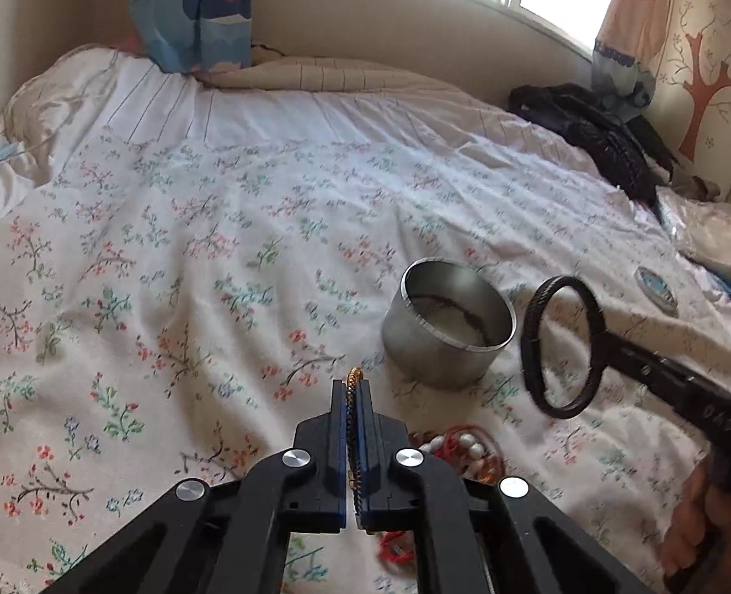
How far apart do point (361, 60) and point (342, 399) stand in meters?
1.041

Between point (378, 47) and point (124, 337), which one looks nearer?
point (124, 337)

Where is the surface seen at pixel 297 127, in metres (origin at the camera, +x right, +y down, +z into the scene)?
(-0.124, -0.321, 0.574)

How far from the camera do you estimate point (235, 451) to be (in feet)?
0.565

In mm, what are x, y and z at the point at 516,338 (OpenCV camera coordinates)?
(143, 39, 298)

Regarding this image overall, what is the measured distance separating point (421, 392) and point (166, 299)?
0.219 metres

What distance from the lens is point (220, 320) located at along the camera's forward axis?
23.2cm

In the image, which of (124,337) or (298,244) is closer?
(124,337)

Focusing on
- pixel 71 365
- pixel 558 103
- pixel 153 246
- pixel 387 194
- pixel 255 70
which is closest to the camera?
pixel 71 365

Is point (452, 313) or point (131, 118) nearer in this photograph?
point (452, 313)

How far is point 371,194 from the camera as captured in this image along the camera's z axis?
413 millimetres

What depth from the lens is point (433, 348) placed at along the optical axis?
0.749 feet

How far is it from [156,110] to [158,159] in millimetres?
211

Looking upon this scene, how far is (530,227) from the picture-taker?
428 millimetres

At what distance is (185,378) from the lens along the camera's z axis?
0.677 feet

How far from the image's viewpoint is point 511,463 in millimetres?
202

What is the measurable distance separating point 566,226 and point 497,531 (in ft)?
1.682

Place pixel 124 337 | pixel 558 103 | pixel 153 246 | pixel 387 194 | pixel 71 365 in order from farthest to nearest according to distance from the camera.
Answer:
pixel 558 103
pixel 387 194
pixel 153 246
pixel 124 337
pixel 71 365

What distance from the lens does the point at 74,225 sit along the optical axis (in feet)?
0.884

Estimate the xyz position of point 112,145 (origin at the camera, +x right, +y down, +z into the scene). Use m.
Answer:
(-0.399, -0.248, 0.393)

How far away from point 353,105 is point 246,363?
0.675 metres

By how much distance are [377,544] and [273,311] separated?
0.177 metres

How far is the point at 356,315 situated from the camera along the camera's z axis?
0.907ft
